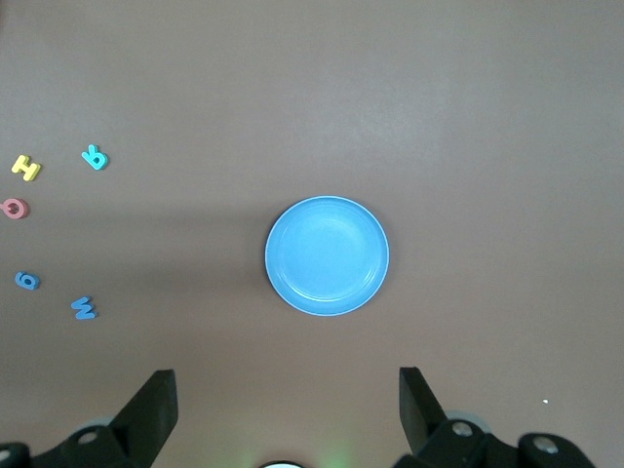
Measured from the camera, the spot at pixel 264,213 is 611 millimetres away.
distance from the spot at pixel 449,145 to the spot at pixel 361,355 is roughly 382 millimetres
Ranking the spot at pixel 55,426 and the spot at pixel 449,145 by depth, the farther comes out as the spot at pixel 55,426.
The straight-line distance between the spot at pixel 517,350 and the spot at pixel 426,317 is 178 millimetres.
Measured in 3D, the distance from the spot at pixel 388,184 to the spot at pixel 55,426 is 739 millimetres.
